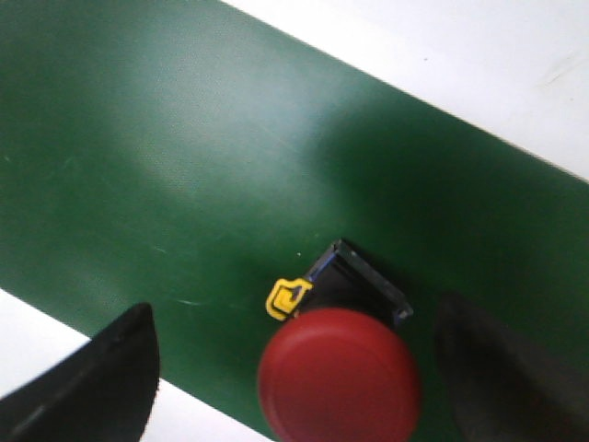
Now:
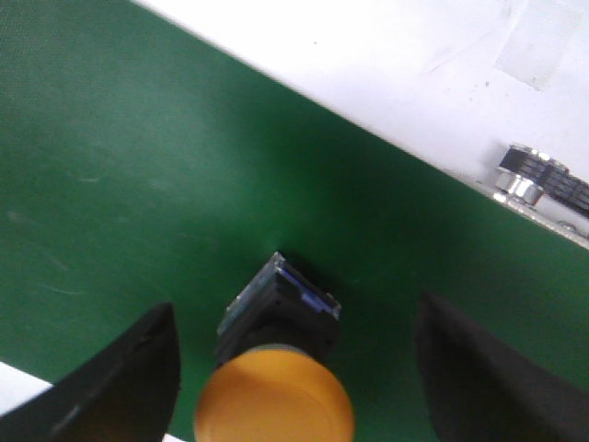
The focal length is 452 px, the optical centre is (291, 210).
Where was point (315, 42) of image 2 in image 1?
[424, 57]
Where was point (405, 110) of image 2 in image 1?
[523, 121]
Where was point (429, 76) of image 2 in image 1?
[549, 85]
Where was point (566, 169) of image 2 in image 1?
out of view
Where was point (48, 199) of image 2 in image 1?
[180, 207]
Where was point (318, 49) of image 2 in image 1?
[428, 63]
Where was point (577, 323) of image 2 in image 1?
out of view
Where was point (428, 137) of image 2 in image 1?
[549, 149]
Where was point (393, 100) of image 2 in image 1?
[509, 111]
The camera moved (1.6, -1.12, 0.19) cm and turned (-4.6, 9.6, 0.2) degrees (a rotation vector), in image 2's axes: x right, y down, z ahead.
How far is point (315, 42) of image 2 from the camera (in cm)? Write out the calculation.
Same point in image 1: (424, 57)
Lens distortion: small
Corrected for the turn = (424, 57) rotated by (4.6, -9.6, -0.2) degrees = (347, 21)
Shift in x = 347 - 315 = 32 px
Pixels from centre = 347 - 291 = 56 px
Depth = (focal length × move right - pixels from centre × move ahead) / shift = (452 × 1.6 - 56 × 0.19) / 32 = (723.2 - 10.64) / 32 = 712.56 / 32 = 22.3 cm
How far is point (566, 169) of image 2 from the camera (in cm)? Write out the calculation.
Same point in image 1: out of view, so can't triangulate
Depth by eye ≈ 19.5 cm
